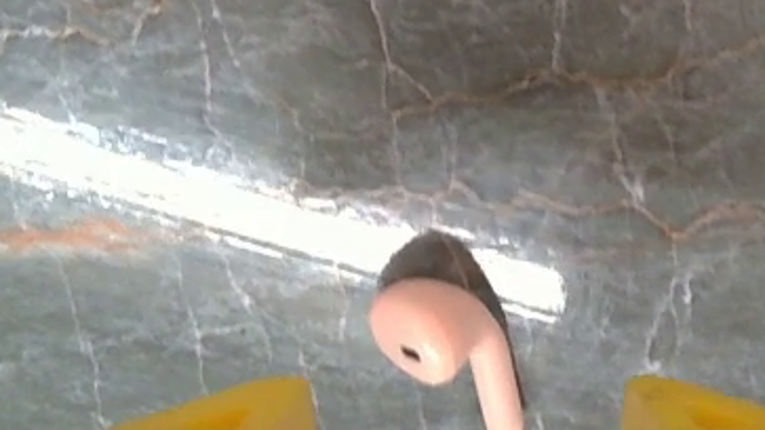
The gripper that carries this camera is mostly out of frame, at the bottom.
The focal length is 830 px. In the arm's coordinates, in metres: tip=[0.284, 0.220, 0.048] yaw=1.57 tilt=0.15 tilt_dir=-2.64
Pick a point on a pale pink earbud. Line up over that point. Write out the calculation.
Pale pink earbud: pixel (435, 329)
Spot straight below the gripper: (480, 280)
Offset right in the picture ≈ -0.006 m
Offset up in the picture ≈ -0.004 m
Picture right, in the arm's axes = (cos(yaw), sin(yaw)) = (cos(1.57), sin(1.57)) = (0.001, 1.000)
Picture up, in the arm's axes = (-sin(yaw), cos(yaw)) = (-1.000, 0.001)
Move = offset right × picture right + offset up × picture up = -0.006 × (0.001, 1.000) + (-0.004) × (-1.000, 0.001) = (0.004, -0.006) m
Target = tip + move = (0.284, 0.220) + (0.004, -0.006) = (0.288, 0.214) m
Length of the move = √(0.004² + (-0.006)²) = 0.007 m
Already lined up (within 0.02 m)? 0.007 < 0.02, so yes
